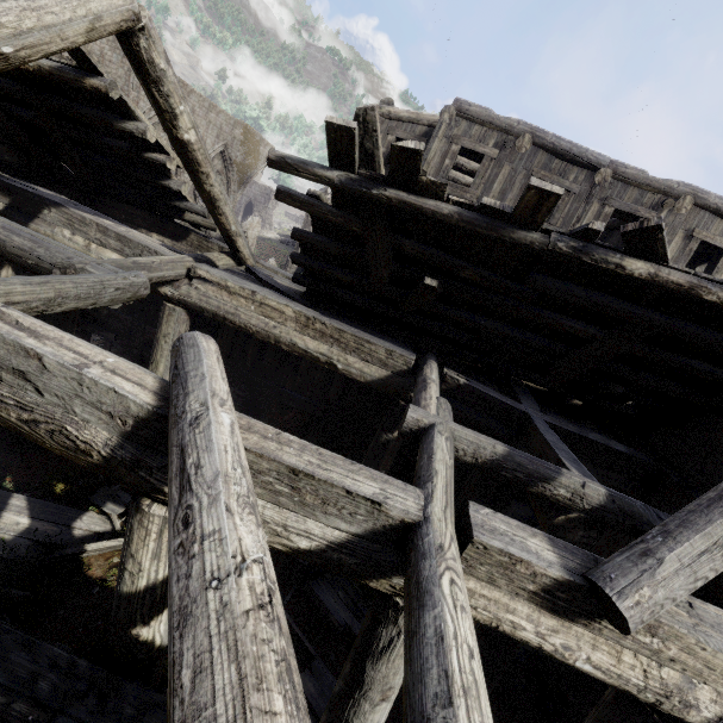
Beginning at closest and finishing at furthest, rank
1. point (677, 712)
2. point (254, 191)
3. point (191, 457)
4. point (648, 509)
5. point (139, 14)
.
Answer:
1. point (191, 457)
2. point (677, 712)
3. point (139, 14)
4. point (648, 509)
5. point (254, 191)

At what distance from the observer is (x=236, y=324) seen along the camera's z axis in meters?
7.03

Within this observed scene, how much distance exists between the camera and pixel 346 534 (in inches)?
121

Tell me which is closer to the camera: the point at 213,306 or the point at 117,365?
the point at 117,365

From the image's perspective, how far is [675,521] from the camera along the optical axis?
2953 mm

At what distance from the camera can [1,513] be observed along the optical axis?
253 inches

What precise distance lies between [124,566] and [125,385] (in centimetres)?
171

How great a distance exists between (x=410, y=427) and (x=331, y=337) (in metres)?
2.77

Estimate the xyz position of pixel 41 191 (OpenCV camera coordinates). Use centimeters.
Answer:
(-602, -320, 732)

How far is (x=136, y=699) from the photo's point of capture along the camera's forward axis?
367cm

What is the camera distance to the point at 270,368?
402 inches

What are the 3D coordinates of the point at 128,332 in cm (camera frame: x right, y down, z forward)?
(-647, -78, 1068)

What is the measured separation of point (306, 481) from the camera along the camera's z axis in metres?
2.98

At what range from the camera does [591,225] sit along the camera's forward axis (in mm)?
4280

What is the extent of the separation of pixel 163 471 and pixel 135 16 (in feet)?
14.9

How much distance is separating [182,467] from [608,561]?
3.17 m

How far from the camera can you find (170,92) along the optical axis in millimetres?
4844

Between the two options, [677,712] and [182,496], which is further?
[677,712]

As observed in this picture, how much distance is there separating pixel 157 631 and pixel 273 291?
207 inches

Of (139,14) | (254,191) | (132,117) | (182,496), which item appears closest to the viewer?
(182,496)

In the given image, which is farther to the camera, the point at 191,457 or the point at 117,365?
the point at 117,365

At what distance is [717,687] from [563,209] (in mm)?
10448

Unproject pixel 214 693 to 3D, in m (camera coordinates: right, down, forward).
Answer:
(-0.46, 1.05, 1.19)
